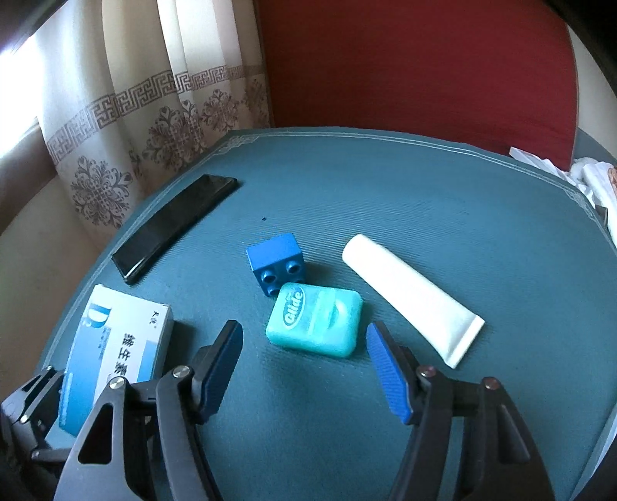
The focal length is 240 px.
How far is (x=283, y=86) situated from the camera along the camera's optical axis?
0.83 m

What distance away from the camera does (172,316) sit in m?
0.14

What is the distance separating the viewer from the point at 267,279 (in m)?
0.14

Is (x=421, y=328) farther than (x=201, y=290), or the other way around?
(x=201, y=290)

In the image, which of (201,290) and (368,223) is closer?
(201,290)

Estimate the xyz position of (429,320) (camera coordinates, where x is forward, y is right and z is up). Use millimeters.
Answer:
(116, 70, -31)

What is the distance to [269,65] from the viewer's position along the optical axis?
2.516 feet

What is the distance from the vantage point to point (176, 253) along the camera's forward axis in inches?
7.80

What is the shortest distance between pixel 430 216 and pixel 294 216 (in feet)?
0.40

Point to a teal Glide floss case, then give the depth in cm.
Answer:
(314, 318), 12.3 cm

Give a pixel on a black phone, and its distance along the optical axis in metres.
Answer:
[174, 224], 0.218 metres

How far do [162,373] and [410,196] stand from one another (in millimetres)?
252

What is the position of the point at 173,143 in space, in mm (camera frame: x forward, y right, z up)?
(338, -233, 217)

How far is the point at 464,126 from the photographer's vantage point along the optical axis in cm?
72.3

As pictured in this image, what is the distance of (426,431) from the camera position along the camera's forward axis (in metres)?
0.05

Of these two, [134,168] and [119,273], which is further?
[134,168]

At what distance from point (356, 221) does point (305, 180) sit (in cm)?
8.7

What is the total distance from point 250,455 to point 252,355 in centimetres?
6.0

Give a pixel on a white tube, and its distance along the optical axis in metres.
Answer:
[413, 297], 0.123 metres

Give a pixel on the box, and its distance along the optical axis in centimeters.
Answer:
(116, 347), 10.3 centimeters

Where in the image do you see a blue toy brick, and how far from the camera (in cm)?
(276, 262), 13.4 cm

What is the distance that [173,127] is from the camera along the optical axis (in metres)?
0.32
